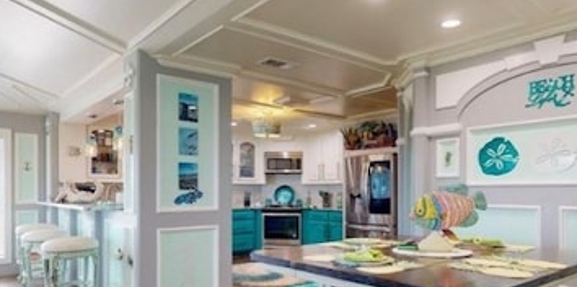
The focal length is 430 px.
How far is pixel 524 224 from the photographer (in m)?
3.05

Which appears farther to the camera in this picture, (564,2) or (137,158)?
(137,158)

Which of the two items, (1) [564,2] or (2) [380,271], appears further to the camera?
(1) [564,2]

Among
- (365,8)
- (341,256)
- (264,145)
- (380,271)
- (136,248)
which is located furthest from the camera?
(264,145)

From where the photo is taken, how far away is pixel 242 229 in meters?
7.51

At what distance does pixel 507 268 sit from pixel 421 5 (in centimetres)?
159

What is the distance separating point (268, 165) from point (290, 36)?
5.36m

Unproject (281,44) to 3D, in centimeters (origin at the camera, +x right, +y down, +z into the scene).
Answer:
(-6, -71, 316)

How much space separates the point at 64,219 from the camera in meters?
5.41

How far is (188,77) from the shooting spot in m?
3.65

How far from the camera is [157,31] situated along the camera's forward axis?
298 centimetres

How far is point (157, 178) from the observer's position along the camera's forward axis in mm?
3427

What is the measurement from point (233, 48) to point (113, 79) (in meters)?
1.55

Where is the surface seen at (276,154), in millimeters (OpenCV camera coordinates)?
(-258, 214, 8233)

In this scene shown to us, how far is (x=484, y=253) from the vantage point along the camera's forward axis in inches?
84.1

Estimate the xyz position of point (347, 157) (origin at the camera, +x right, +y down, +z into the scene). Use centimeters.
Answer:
(82, 21, 618)

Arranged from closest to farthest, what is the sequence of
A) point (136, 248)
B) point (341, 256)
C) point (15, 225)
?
1. point (341, 256)
2. point (136, 248)
3. point (15, 225)

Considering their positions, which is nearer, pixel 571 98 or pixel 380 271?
pixel 380 271

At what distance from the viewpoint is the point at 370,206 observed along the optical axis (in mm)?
5783

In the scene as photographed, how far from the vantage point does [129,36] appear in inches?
127

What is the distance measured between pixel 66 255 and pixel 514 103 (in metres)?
3.87

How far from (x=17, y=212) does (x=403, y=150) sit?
513 centimetres

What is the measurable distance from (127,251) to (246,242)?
13.5ft
